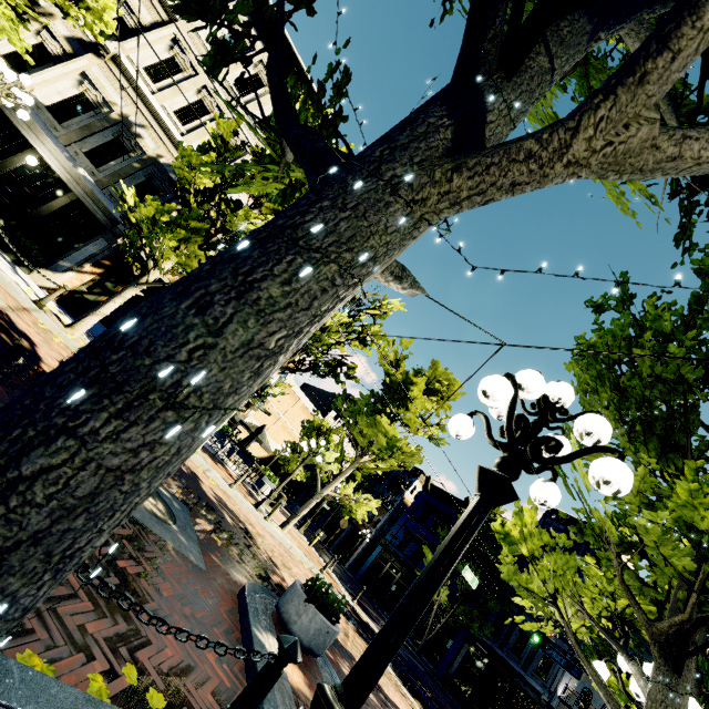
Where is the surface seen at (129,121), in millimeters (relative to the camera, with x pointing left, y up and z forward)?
(8471, 8762, 13320)

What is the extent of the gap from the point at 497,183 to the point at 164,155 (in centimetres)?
1701

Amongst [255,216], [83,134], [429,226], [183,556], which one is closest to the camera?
[429,226]

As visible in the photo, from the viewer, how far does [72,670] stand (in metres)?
2.17

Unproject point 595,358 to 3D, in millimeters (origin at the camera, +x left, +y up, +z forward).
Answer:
(-3417, -55, 5027)

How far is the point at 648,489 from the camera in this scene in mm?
3969

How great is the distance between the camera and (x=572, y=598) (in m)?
5.07

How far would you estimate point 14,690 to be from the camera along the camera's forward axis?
5.40 feet

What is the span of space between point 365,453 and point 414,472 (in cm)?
2448

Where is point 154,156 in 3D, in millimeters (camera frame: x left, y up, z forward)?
(7813, 7727, 13852)

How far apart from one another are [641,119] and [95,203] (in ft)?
54.3

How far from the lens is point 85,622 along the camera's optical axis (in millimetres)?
2559

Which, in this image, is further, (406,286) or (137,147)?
(137,147)

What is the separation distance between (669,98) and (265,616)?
707 cm

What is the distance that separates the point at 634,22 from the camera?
184 cm

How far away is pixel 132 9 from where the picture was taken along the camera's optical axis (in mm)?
13352

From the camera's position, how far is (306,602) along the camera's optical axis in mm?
5320

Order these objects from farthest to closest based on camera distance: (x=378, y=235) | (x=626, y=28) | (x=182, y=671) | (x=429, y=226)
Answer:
(x=182, y=671)
(x=626, y=28)
(x=429, y=226)
(x=378, y=235)

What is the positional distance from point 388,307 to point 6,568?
15.6 m

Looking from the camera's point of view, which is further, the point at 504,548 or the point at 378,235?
the point at 504,548

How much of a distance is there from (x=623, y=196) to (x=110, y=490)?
4.23 m

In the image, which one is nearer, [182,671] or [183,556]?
[182,671]

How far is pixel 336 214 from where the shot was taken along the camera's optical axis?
87 cm
